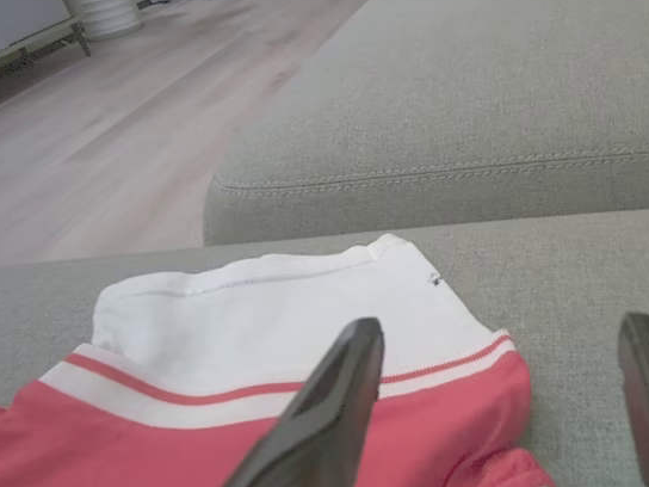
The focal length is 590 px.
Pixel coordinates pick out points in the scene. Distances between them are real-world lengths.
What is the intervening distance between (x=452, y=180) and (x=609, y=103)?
0.127m

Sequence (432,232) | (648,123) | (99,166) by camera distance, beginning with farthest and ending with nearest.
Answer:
(99,166), (648,123), (432,232)

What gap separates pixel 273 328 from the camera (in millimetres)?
226

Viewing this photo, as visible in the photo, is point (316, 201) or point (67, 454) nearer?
point (67, 454)

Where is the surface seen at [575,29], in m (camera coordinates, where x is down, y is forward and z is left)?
(-0.192, 0.496, -0.217)

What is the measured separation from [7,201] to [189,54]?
1138mm

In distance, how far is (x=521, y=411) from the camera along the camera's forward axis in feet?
0.478

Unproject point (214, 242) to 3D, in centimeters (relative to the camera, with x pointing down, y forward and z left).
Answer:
(0.1, 52.3, 8.6)

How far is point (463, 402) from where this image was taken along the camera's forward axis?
0.501 feet

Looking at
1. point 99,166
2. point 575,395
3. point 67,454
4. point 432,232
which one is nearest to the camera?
point 575,395

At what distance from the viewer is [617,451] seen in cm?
13.9

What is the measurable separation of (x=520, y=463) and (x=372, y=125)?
369 millimetres

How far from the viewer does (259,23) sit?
2.771 metres

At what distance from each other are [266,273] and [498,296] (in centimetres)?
9.7

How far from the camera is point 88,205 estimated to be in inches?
58.40

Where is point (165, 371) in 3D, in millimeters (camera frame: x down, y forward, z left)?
(43, 213, 51)

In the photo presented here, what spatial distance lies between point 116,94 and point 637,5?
2.012 meters

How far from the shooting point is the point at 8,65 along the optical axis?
9.927ft

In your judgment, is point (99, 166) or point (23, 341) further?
point (99, 166)

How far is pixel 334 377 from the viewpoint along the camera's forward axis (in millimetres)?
92

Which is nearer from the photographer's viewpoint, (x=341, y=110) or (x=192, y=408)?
(x=192, y=408)

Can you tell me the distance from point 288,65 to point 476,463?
206.3 cm

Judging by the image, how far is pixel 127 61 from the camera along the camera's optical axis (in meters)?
2.675
